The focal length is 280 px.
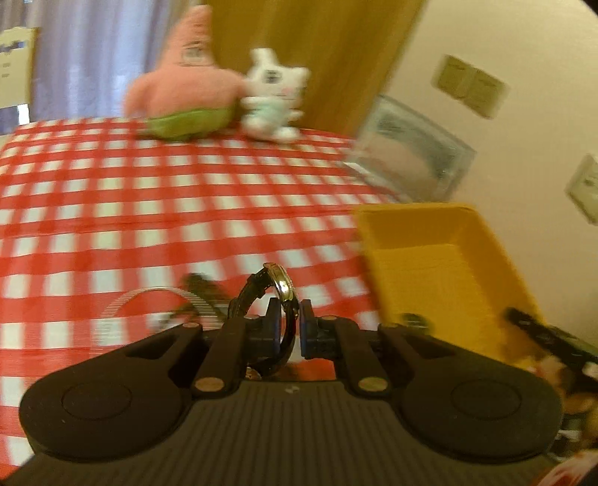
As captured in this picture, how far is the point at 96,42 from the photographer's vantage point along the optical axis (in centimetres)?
78.1

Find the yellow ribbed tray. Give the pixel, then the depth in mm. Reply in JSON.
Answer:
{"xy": [441, 262], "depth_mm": 378}

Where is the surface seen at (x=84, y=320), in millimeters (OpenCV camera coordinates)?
(-187, 76, 193)

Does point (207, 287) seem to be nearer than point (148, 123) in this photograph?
Yes

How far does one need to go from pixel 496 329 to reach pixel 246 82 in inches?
22.87

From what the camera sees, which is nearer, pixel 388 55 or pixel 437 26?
pixel 437 26

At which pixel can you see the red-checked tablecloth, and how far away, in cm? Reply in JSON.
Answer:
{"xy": [187, 209], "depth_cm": 33.8}

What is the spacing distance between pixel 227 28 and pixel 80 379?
561 mm

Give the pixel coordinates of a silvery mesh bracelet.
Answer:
[150, 299]

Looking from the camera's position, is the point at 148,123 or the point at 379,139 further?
the point at 379,139

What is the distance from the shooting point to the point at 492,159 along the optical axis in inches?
16.83

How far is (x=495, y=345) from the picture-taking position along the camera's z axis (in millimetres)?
273

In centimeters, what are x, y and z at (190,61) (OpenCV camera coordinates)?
(-16.6, -28.6, 36.8)

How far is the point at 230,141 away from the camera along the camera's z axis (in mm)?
492

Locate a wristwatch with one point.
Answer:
(282, 285)

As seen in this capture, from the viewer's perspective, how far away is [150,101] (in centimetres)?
36.7

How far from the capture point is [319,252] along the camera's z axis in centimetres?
36.1

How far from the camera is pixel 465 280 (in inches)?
13.79

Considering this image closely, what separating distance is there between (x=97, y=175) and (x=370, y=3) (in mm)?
642

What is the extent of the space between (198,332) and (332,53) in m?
0.636

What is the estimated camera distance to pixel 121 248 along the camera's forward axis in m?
0.262
